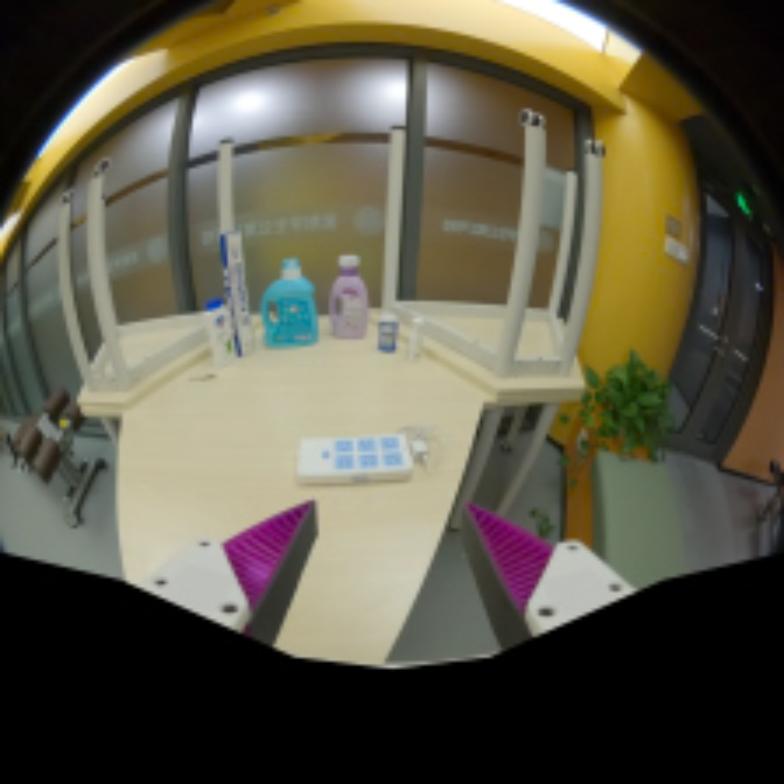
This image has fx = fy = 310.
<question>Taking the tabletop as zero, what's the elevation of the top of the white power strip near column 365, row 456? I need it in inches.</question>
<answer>It reaches 1.2 in.</answer>
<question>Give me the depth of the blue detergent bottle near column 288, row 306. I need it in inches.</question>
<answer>It's about 34.6 in away.</answer>
